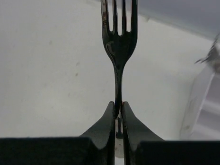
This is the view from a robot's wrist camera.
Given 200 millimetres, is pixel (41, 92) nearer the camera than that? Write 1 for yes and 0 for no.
0
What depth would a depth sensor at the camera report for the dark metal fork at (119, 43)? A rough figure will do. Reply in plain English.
That's 127 millimetres.
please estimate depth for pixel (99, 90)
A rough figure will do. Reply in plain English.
Approximately 399 millimetres.
